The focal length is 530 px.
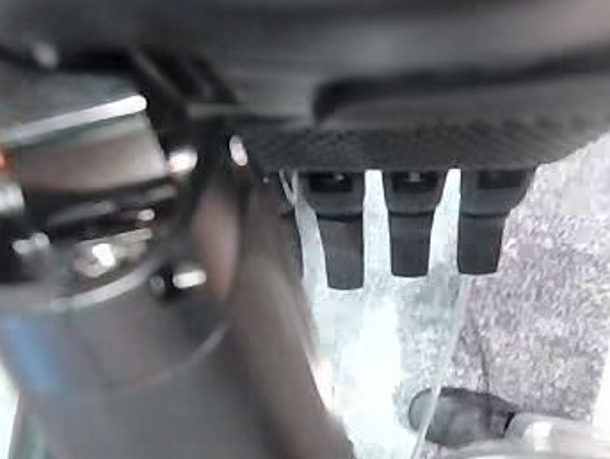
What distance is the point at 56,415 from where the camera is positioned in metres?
0.059

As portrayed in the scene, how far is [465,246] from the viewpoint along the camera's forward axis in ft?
0.484

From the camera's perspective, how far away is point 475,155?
7.6 cm

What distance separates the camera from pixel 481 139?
7.1 centimetres

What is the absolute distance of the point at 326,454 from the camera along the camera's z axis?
7.2cm

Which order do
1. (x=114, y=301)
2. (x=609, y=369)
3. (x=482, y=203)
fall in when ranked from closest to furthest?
(x=114, y=301) → (x=482, y=203) → (x=609, y=369)

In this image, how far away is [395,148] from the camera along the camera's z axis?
75 millimetres

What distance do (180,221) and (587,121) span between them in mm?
49

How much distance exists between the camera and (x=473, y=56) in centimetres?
5.6

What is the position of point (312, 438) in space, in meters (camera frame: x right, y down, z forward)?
(0.000, 0.028, 0.069)

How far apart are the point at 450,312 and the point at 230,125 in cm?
55.2

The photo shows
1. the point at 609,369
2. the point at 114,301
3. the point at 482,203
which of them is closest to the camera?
the point at 114,301

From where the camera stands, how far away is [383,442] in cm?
57.7

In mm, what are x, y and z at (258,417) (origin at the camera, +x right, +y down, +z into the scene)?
(-6, 23, 63)

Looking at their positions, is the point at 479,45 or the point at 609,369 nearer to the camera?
the point at 479,45

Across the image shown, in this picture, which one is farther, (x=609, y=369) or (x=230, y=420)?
(x=609, y=369)

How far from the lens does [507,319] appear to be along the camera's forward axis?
22.01 inches

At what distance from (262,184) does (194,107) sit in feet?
0.042

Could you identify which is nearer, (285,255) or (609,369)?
(285,255)

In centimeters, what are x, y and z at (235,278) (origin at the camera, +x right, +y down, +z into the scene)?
(-0.8, 0.5, 5.9)

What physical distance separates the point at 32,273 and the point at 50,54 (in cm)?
2.1

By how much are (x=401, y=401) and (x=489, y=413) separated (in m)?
0.100

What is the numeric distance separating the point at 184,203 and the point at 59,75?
0.057 feet
